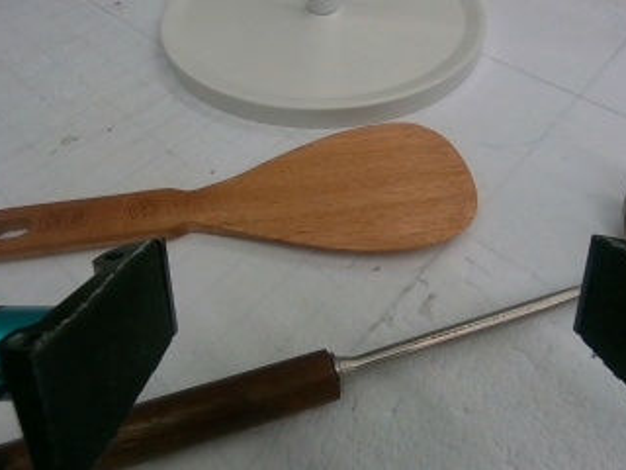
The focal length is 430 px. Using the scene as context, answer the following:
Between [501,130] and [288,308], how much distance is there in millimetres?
145

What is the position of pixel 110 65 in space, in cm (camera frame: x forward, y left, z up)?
(26.6, 12.5, 10.5)

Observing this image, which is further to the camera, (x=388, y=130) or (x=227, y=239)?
(x=388, y=130)

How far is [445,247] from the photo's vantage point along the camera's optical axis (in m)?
0.177

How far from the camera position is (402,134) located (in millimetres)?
207

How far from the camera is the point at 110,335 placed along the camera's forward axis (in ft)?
0.236

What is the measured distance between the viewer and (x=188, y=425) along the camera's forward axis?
0.421ft

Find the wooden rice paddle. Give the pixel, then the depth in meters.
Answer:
[237,200], 0.189 meters

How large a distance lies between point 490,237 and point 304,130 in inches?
4.23

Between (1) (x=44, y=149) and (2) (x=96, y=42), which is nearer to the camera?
(1) (x=44, y=149)

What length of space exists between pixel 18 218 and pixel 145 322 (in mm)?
142

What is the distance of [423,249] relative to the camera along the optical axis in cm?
17.8

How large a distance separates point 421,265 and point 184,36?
0.204 metres

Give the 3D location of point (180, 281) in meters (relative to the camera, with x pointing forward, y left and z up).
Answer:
(0.175, 0.053, -0.019)

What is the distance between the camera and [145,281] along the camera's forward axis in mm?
84

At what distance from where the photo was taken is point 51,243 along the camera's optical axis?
17.9cm

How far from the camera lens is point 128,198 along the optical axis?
18.9cm

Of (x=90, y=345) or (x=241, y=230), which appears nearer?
(x=90, y=345)
